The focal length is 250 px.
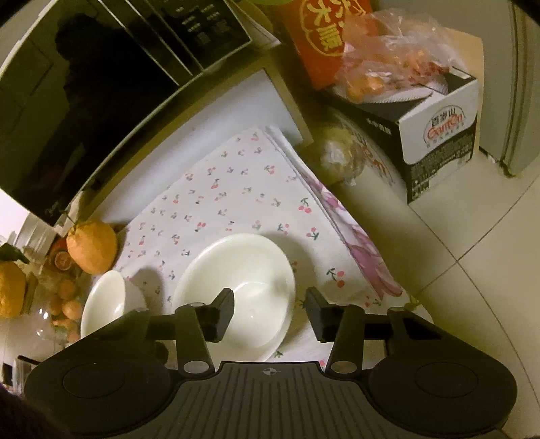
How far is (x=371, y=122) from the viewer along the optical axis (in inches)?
15.58

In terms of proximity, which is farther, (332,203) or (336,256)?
(332,203)

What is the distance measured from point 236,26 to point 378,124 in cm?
28.2

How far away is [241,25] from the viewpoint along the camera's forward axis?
0.23 meters

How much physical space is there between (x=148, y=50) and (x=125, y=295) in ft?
0.89

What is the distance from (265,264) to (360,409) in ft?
0.47

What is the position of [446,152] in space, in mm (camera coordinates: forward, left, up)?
(408, -361, 165)

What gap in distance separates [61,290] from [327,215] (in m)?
0.43

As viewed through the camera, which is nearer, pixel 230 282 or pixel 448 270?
pixel 230 282

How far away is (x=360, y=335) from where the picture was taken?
0.07 m

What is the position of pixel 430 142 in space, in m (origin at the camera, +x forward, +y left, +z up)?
(0.375, -0.292, 0.166)

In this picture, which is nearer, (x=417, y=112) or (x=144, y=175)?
(x=417, y=112)

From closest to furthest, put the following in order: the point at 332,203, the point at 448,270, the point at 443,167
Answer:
the point at 332,203 < the point at 448,270 < the point at 443,167

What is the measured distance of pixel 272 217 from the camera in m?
0.24

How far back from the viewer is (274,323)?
0.565 feet

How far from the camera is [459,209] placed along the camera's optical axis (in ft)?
1.42

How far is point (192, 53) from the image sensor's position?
0.24 metres

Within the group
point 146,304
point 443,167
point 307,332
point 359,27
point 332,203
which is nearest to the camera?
point 307,332

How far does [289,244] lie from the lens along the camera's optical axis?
22.0 cm

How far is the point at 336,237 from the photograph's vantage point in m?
0.20

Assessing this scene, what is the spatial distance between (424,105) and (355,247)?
0.32 m

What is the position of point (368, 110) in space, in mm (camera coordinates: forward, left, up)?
(377, -167, 211)

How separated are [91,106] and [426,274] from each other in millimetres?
611
